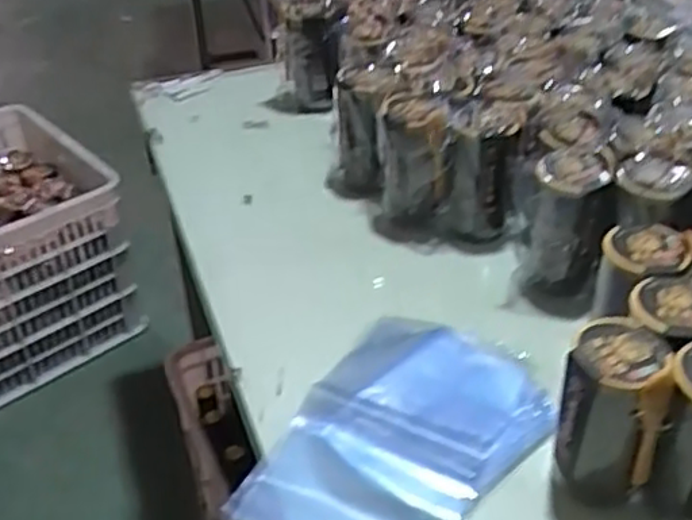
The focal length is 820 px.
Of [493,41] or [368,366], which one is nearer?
[368,366]

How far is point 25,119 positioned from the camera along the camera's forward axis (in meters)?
1.581

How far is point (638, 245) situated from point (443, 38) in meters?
0.401

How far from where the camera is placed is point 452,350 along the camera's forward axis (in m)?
0.717

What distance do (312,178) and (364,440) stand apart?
1.407 ft

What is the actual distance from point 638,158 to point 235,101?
0.546 meters

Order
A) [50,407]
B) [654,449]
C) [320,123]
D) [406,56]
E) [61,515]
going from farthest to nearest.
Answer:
[50,407]
[61,515]
[320,123]
[406,56]
[654,449]

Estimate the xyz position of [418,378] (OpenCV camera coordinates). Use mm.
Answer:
(62, 101, 694)

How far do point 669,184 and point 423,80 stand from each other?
28.6cm

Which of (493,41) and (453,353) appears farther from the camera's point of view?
(493,41)

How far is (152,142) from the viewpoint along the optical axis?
1.026 metres

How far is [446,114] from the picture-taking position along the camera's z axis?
0.797 metres

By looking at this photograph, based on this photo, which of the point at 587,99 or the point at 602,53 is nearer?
the point at 587,99

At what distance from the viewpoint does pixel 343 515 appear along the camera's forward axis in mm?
595

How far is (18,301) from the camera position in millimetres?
1393

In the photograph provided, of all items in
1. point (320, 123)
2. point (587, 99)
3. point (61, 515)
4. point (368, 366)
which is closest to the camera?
point (368, 366)

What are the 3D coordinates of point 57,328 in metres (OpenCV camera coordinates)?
(-0.509, 0.121, 1.469)

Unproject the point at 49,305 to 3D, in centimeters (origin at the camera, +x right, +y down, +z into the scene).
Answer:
(-51.1, 7.9, 143.7)

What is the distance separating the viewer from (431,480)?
2.014ft

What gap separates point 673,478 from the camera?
0.574 m

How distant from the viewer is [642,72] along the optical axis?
860 millimetres

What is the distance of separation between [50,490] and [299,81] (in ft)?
2.528

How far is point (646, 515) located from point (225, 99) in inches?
28.62
